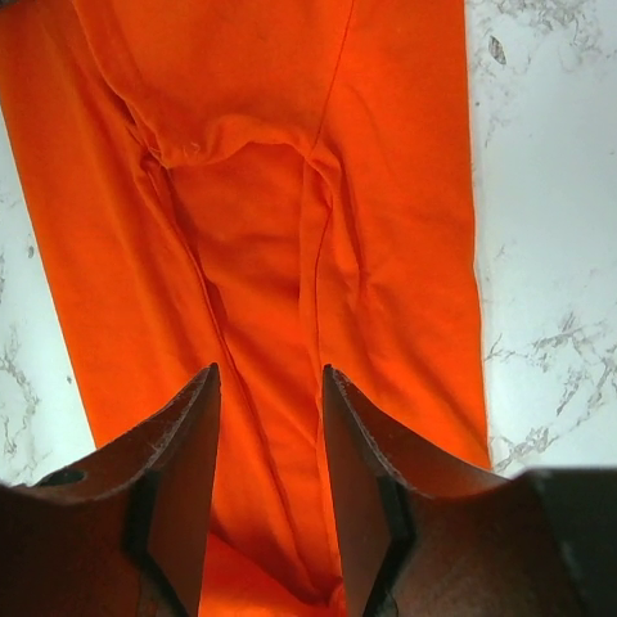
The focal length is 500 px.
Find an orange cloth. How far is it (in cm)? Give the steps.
Pixel: (246, 170)
Edges: (59, 313), (475, 291)
Apparent span = sqrt((475 - 59)^2 + (313 - 291)^2) = 417 px
Real span: about 22.9 cm
Distance from the camera = focal length * real span / apparent span = 500 * 22.9 / 417 = 27.5 cm
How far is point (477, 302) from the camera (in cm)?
25.2
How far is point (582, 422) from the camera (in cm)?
26.0
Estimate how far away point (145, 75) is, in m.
0.252
